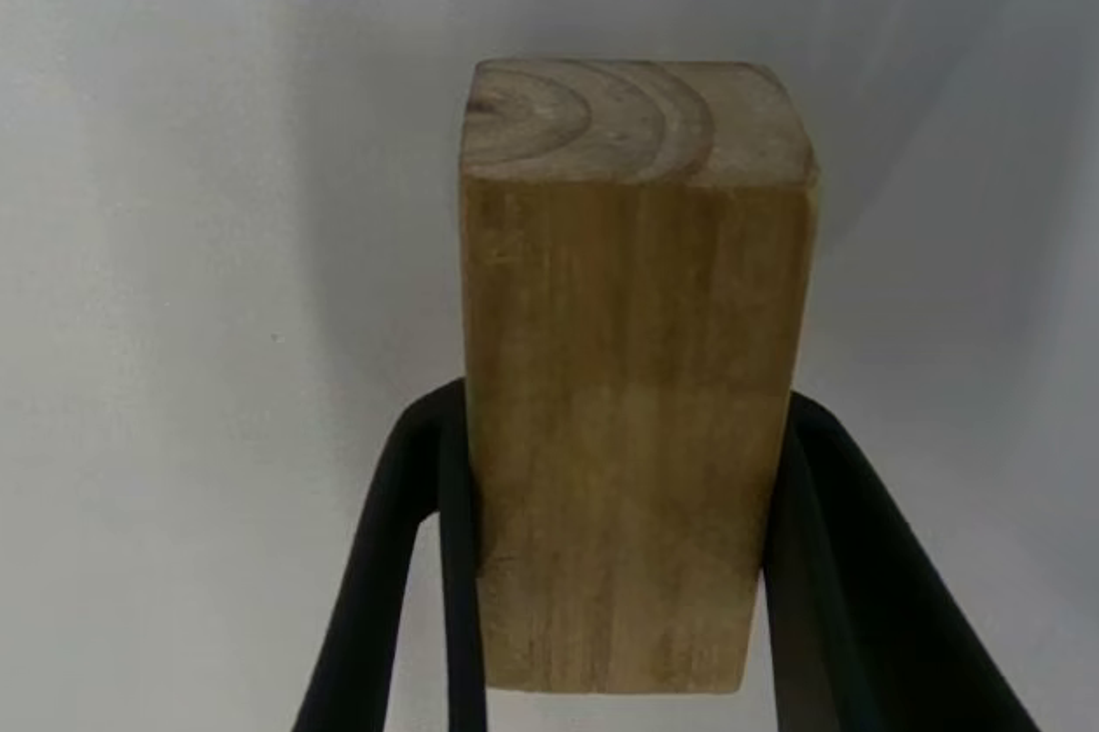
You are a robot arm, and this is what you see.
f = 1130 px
est. length of the light-wood block: 2.5in
breadth of the light-wood block: 1.1in
